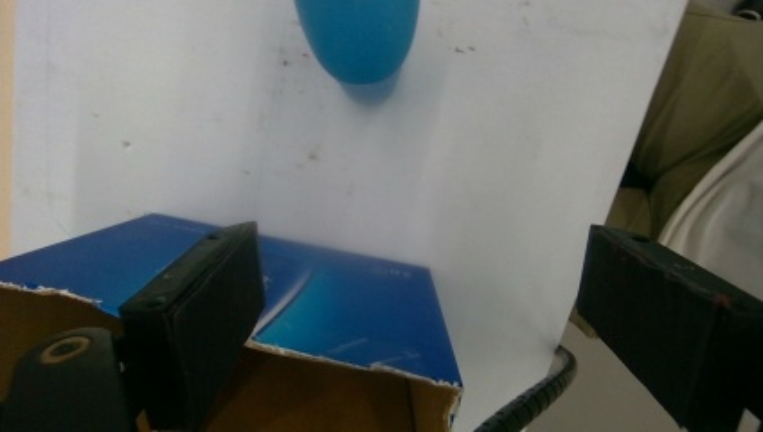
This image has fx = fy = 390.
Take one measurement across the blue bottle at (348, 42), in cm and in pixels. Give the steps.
Real size: about 4.3 cm
Edges: (310, 42), (411, 42)
Size in pixels = 411 - 310 = 101 px
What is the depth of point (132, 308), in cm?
6.0
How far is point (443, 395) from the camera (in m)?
0.21
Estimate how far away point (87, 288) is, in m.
0.20
